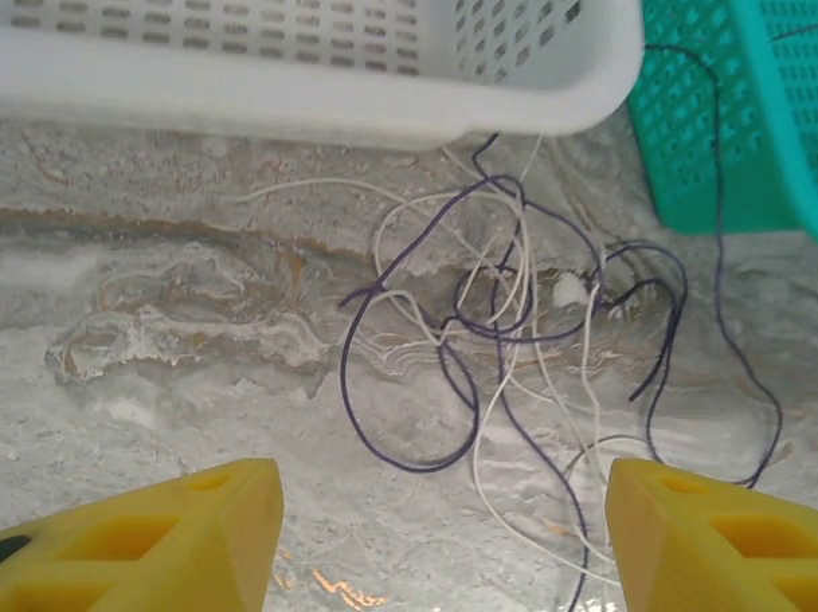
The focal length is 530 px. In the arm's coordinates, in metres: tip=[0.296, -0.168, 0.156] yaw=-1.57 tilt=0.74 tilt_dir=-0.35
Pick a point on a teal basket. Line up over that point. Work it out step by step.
Teal basket: at (752, 102)
Going straight down, the gripper lands at: (348, 448)
Offset right in the image ≈ 0.123 m
Offset up in the image ≈ 0.118 m
Image right, in the arm's axes = (cos(yaw), sin(yaw)) = (cos(-1.57), sin(-1.57)) = (0.001, -1.000)
Image up, in the arm's axes = (-sin(yaw), cos(yaw)) = (1.000, 0.001)
Move = offset right × image right + offset up × image up = 0.123 × (0.001, -1.000) + 0.118 × (1.000, 0.001) = (0.118, -0.123) m
Target = tip + move = (0.296, -0.168) + (0.118, -0.123) = (0.414, -0.291) m
Length of the move = √(0.118² + (-0.123)²) = 0.170 m
Lined up to begin with (within 0.02 m)? 0.170 ≥ 0.02, so no
